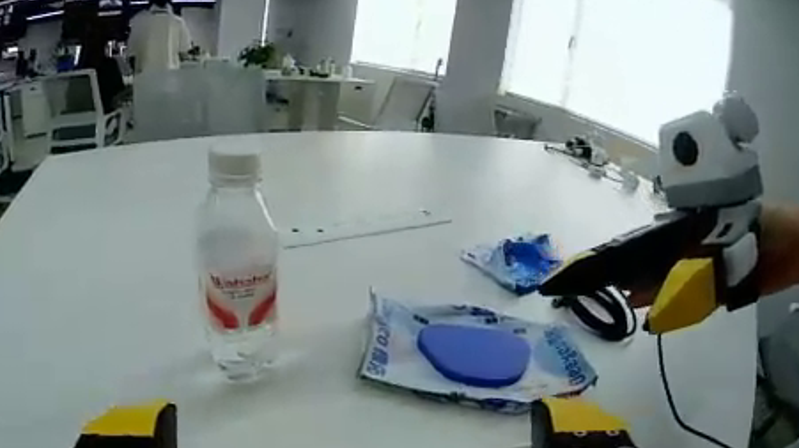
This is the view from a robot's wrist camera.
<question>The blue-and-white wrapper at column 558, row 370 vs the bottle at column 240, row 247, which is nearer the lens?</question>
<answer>The bottle.</answer>
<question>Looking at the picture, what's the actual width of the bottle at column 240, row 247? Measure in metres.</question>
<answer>Around 0.048 metres.</answer>
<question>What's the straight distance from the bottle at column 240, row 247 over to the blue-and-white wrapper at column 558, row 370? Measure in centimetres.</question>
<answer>Around 28.4 centimetres.</answer>
